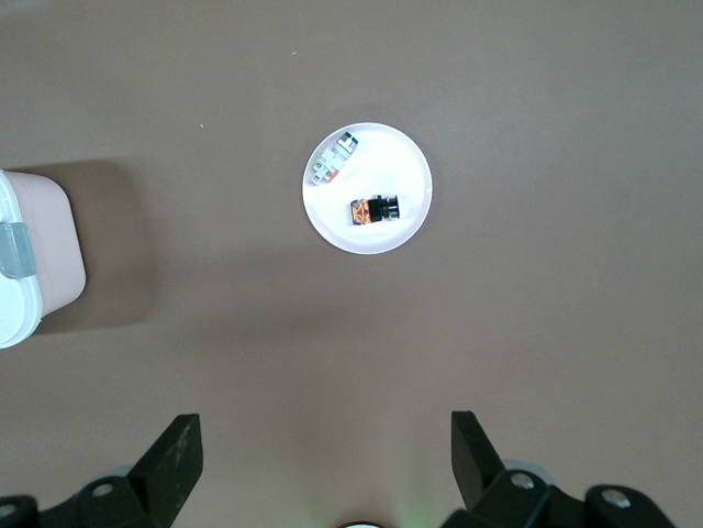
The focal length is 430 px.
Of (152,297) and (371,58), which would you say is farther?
(152,297)

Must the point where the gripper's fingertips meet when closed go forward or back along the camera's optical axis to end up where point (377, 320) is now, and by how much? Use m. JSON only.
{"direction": "forward", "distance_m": 0.493}

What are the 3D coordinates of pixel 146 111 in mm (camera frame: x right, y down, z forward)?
(-302, -224, 613)

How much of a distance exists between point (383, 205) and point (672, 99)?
425mm

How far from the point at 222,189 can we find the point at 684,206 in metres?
0.67

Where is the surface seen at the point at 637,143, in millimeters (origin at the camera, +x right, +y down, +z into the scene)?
(401, -173, 596)

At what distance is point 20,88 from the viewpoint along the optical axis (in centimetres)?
61.4

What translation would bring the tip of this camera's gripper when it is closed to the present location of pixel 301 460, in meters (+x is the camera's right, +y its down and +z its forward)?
(-0.077, 0.264, 0.542)

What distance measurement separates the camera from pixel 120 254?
653 mm

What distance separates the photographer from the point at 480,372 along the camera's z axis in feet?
2.19

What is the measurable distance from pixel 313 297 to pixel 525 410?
38.3 cm

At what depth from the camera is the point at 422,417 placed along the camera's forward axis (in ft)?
2.24

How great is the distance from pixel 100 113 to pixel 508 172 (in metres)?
0.60

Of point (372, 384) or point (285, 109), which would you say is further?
point (372, 384)

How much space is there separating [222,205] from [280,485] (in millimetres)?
475

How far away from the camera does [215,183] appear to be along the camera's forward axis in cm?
62.8

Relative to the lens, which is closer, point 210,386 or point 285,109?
point 285,109

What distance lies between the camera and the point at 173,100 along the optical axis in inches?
23.97

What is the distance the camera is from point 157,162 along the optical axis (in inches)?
24.63

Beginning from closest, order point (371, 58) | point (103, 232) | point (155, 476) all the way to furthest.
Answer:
point (155, 476)
point (371, 58)
point (103, 232)

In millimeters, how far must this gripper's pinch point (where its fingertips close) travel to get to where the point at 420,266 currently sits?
491

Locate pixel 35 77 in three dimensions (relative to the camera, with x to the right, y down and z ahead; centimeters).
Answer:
(-46.1, -27.2, 61.0)

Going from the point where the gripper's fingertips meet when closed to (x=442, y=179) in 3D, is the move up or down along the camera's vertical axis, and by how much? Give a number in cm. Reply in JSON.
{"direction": "up", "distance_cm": 18.4}

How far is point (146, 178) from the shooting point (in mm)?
631

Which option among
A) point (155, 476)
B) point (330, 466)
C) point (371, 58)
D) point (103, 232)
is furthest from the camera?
point (330, 466)

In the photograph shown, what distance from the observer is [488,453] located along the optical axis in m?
0.12

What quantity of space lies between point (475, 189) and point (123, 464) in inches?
28.86
